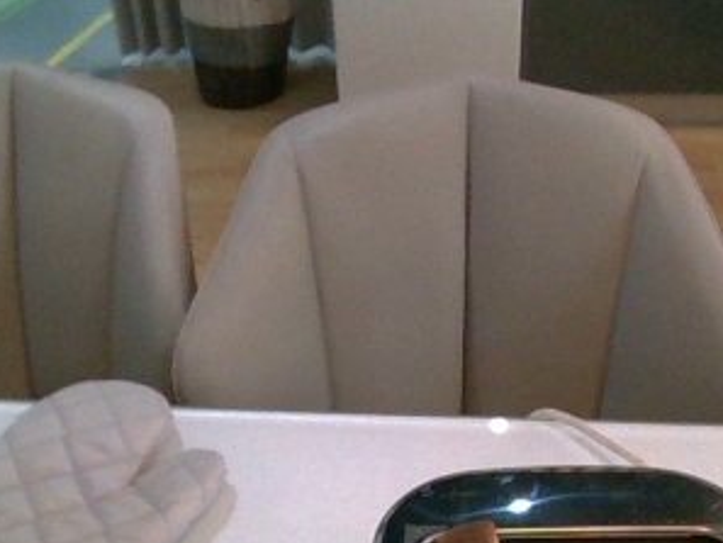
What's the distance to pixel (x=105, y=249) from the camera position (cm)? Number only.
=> 93.0
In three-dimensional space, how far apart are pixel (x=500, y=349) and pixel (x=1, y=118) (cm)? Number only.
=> 52.8
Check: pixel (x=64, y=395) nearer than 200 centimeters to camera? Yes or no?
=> yes
